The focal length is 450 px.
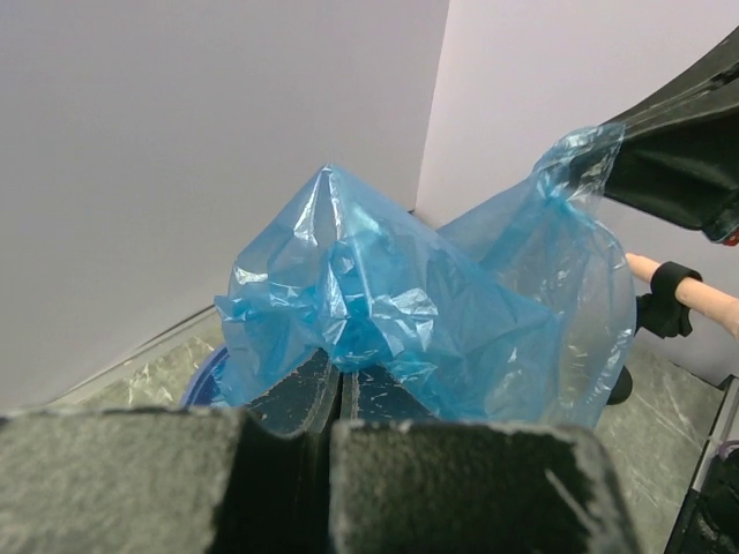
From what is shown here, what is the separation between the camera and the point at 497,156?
90.6cm

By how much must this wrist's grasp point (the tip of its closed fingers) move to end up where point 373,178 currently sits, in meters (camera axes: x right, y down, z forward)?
(0.018, -0.235, 0.819)

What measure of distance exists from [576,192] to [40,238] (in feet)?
1.986

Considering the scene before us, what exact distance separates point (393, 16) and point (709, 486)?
870 millimetres

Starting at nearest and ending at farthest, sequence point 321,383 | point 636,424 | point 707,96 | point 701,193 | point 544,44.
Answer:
point 321,383, point 707,96, point 701,193, point 636,424, point 544,44

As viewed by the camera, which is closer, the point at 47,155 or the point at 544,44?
the point at 47,155

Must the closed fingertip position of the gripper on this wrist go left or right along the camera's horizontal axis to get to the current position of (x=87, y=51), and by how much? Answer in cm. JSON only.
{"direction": "left", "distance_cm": 30.1}

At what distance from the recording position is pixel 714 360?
79.0cm

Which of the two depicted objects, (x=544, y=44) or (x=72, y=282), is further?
(x=544, y=44)

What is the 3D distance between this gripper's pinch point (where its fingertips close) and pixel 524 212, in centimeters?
10.6

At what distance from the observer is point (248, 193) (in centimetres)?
75.8

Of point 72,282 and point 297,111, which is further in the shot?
point 297,111

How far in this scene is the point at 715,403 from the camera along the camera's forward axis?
739mm

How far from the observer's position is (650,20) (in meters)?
0.643

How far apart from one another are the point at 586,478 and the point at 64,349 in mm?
774

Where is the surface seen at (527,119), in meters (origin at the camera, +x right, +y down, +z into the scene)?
(0.294, -0.297, 0.830)

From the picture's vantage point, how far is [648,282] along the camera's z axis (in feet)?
2.037

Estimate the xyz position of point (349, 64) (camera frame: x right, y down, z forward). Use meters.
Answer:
(-0.032, -0.366, 0.762)

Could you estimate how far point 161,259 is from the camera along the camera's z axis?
2.288ft

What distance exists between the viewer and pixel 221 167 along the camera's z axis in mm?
693

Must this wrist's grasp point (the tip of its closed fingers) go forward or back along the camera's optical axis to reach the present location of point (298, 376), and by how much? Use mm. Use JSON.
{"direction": "back", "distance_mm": 53}

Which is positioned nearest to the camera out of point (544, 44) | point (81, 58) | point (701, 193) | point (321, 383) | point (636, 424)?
point (321, 383)

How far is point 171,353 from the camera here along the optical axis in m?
0.736

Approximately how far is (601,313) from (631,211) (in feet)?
2.220

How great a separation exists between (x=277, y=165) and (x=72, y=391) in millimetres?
476

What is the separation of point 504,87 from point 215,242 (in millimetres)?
593

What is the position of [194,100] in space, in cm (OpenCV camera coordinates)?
(-23.4, -24.2, 60.6)
